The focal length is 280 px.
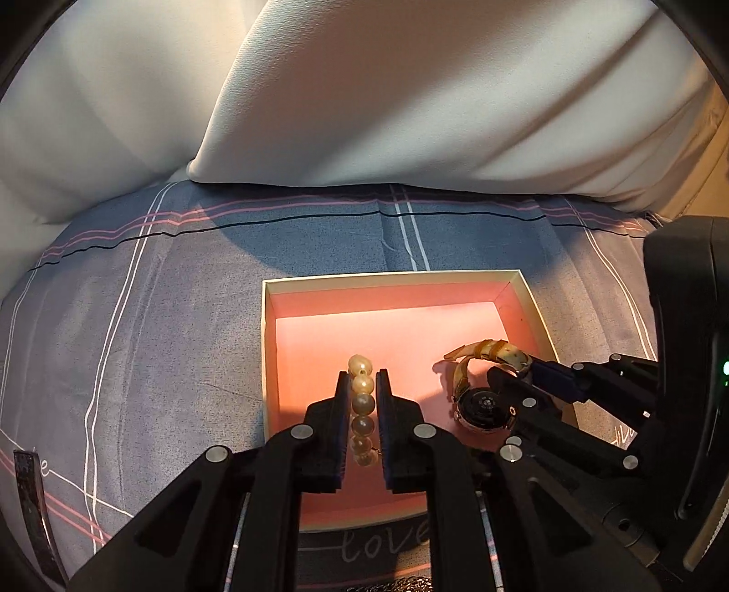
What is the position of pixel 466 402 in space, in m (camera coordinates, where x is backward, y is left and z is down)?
(-0.171, -0.069, 0.064)

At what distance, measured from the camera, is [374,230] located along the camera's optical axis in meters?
0.27

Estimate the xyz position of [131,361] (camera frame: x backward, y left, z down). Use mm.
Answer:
(-179, 203, 48)

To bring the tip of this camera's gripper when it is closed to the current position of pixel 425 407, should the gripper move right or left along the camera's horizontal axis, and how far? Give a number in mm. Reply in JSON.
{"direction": "right", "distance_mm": 44}

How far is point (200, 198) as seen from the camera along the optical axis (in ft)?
0.93

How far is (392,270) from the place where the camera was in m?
0.25

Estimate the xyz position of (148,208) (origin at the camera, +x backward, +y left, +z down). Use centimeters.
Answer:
(-26.9, 28.2, -12.8)

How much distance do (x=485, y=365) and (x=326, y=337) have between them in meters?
0.13

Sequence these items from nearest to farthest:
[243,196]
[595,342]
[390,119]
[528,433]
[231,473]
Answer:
[231,473]
[528,433]
[390,119]
[595,342]
[243,196]

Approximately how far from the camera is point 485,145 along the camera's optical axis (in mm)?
175

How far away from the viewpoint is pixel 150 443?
14.6cm

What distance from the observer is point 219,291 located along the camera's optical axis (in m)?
0.22

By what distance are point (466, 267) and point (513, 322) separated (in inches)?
2.87

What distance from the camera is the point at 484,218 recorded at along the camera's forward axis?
295mm

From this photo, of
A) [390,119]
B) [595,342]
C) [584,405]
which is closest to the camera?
[390,119]

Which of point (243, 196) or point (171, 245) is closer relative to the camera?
point (171, 245)

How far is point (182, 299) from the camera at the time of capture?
0.22 m

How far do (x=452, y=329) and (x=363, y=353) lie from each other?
0.08m

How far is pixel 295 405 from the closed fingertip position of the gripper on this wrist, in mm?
75

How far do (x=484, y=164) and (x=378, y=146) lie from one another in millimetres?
92

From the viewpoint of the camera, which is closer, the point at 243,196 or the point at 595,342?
the point at 595,342

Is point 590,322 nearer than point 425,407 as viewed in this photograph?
No

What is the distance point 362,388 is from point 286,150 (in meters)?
0.18

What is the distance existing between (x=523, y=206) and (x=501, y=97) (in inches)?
9.00

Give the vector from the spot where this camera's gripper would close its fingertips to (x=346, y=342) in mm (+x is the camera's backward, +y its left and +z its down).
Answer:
(-78, 13, -8)

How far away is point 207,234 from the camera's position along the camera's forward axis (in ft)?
0.84

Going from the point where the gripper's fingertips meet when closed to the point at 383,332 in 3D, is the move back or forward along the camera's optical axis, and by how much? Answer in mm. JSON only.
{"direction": "forward", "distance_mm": 86}
